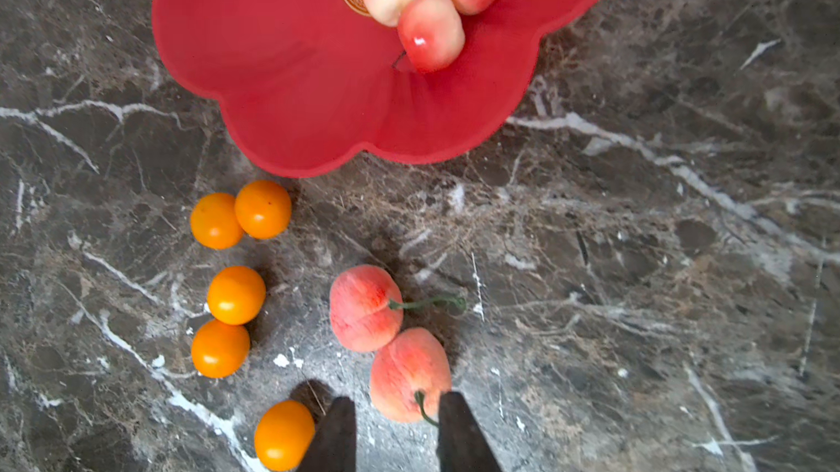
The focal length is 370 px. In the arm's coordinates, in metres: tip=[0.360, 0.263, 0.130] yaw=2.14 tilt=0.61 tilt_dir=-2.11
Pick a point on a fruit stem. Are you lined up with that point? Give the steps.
Fruit stem: pixel (455, 300)
Spot straight below the gripper: (460, 317)
Gap right in the image ≈ -0.003 m
Gap up in the image ≈ 0.008 m
Image right, in the arm's axes = (cos(yaw), sin(yaw)) = (cos(2.14), sin(2.14)) = (-0.539, 0.842)
Image up, in the arm's axes = (-sin(yaw), cos(yaw)) = (-0.842, -0.539)
Move = gap right · image right + gap up · image up = -0.003 · (-0.539, 0.842) + 0.008 · (-0.842, -0.539) = (-0.005, -0.007) m
New position = tip + move = (0.360, 0.263) + (-0.005, -0.007) = (0.355, 0.256) m
Distance to move = √((-0.005)² + (-0.007)²) = 0.009 m
Lined up (within 0.02 m)? 0.009 < 0.02, so yes
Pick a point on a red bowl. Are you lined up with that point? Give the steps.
Red bowl: pixel (263, 38)
Spot straight below the gripper: (460, 317)
Gap right in the image ≈ -0.121 m
Gap up in the image ≈ 0.157 m
Image right, in the arm's axes = (cos(yaw), sin(yaw)) = (cos(2.14), sin(2.14)) = (-0.539, 0.842)
Image up, in the arm's axes = (-sin(yaw), cos(yaw)) = (-0.842, -0.539)
Move = gap right · image right + gap up · image up = -0.121 · (-0.539, 0.842) + 0.157 · (-0.842, -0.539) = (-0.067, -0.187) m
New position = tip + move = (0.360, 0.263) + (-0.067, -0.187) = (0.293, 0.076) m
Distance to move = √((-0.067)² + (-0.187)²) = 0.199 m
Lined up (within 0.02 m)? 0.199 ≥ 0.02, so no
